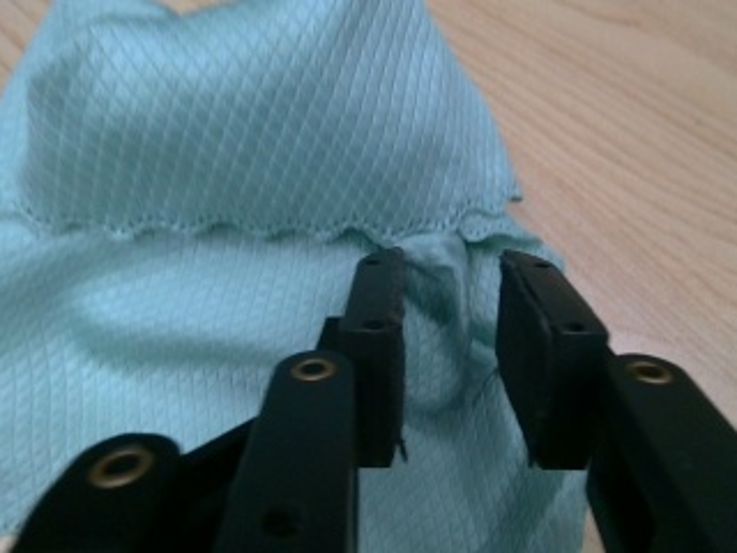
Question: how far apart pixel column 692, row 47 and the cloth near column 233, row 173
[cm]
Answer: ~16.1 cm

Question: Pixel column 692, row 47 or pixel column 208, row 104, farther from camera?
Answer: Pixel column 692, row 47

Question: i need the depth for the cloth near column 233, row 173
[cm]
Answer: ~10.6 cm

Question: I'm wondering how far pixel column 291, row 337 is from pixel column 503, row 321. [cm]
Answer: ~4.2 cm

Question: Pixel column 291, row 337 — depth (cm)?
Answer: ~10.3 cm

